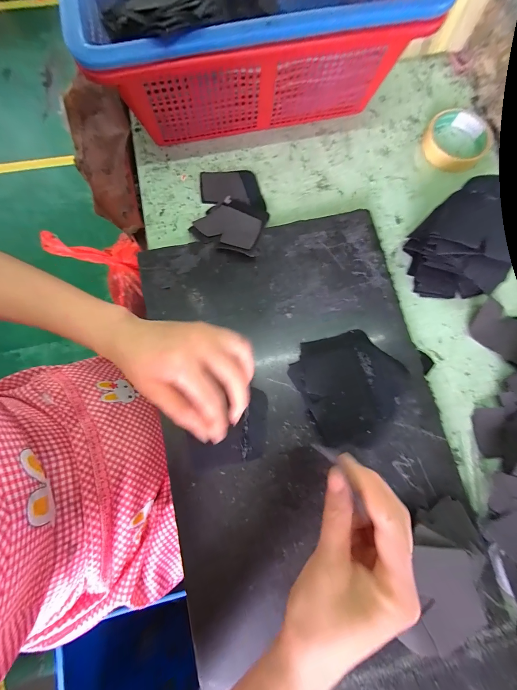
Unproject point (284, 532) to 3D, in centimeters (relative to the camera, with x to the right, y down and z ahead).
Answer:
(2.6, 18.8, 26.9)

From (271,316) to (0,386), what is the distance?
368 millimetres

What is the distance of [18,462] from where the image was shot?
21.7cm

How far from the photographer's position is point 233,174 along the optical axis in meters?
0.375

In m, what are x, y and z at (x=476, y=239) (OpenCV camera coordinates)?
(0.229, -0.111, 0.282)

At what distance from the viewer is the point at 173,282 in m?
0.318

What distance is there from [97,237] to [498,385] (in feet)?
5.287

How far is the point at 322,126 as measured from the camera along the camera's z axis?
0.400 m

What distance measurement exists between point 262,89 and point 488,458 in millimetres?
516

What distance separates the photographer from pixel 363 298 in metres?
0.320

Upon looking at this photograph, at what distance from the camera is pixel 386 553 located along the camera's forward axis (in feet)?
0.545

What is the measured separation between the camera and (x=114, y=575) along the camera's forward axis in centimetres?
32.1

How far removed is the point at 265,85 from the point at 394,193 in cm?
21.6

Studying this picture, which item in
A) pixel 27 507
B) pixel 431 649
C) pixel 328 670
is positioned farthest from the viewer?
pixel 431 649

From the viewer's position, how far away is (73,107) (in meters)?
0.415

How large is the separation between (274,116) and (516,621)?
0.642 m

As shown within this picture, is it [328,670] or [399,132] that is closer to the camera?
[328,670]

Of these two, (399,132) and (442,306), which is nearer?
(442,306)

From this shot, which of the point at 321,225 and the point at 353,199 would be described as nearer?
the point at 321,225

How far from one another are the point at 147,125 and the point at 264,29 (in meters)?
0.177

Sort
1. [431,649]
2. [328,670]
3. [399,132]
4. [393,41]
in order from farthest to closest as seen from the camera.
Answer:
[399,132]
[393,41]
[431,649]
[328,670]

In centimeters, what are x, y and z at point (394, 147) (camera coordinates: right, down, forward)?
(20.2, -29.3, 39.9)

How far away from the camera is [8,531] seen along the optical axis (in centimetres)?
18.4
